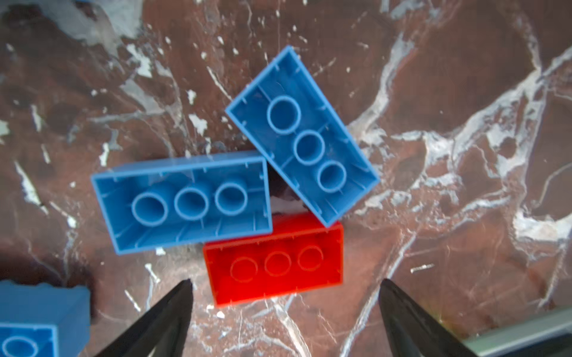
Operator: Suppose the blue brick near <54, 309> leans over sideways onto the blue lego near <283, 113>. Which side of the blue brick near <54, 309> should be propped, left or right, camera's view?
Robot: Right.
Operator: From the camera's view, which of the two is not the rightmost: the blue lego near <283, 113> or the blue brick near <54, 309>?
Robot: The blue brick.
